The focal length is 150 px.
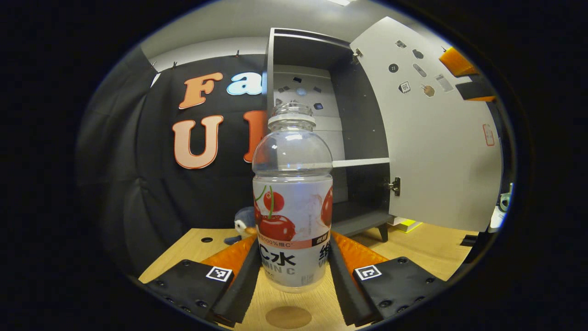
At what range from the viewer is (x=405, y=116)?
30.5cm

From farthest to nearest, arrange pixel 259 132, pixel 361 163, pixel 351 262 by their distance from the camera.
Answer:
pixel 259 132
pixel 361 163
pixel 351 262

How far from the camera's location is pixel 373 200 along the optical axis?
45.7 centimetres

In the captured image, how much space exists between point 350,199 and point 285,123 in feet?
1.915

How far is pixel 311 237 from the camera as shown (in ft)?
0.307

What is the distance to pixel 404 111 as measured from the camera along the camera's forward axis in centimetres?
30.4

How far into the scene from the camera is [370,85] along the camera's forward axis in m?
0.413

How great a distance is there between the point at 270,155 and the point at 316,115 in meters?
0.619

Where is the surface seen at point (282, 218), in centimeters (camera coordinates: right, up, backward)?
(-0.7, -3.7, -9.1)

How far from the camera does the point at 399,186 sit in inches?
13.35

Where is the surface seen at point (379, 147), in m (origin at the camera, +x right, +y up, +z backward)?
(0.299, 0.082, -0.443)

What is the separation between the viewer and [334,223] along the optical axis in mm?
383

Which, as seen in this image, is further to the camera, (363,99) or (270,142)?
(363,99)

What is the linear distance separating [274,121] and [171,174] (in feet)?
2.769

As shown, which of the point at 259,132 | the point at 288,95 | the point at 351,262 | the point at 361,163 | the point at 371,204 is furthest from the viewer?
the point at 259,132

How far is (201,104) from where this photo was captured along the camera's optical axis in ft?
2.225

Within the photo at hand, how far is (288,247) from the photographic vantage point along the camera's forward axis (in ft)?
0.300

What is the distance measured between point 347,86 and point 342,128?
24.4cm

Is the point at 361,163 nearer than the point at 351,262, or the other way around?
the point at 351,262

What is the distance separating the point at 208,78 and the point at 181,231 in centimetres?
114.5

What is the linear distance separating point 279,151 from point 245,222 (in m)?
0.309

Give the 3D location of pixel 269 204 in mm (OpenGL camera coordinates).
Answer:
(-16, -27, -94)

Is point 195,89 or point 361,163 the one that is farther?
point 195,89
